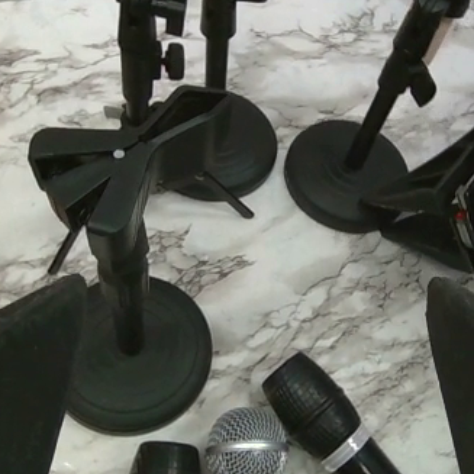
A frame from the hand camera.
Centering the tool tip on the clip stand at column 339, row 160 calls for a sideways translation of 5.7 cm to the right.
